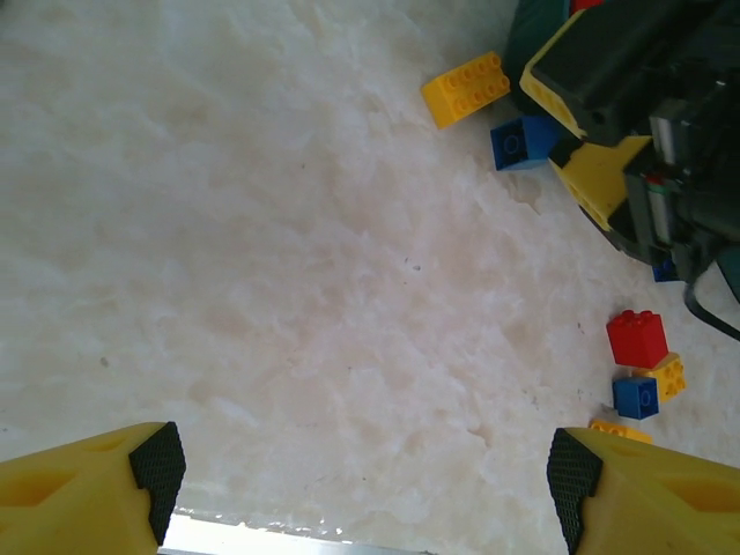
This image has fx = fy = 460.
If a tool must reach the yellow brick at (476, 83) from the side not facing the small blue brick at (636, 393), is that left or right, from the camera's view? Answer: Left
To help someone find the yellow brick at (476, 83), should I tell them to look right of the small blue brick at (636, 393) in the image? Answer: No
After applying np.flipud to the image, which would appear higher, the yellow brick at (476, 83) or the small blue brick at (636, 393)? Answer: The small blue brick
